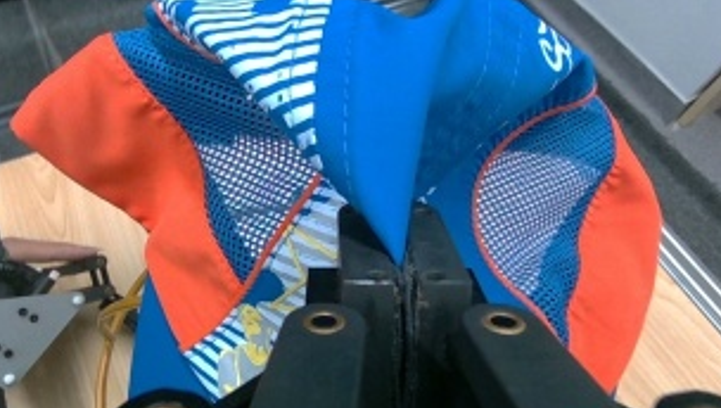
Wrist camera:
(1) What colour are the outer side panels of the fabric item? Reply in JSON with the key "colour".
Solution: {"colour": "orange"}
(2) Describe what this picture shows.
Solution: A black gripper is pinching a piece of blue fabric with orange edges, mesh panels and striped parts, held above a light wooden surface.
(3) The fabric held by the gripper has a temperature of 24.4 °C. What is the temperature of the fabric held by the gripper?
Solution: The fabric's temperature is 24.4 °C.
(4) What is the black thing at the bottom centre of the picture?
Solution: a robot gripper
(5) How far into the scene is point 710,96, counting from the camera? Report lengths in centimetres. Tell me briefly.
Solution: I'd estimate 134 centimeters.
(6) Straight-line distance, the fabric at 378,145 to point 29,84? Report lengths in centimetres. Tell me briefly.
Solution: It comes to 149 centimeters.
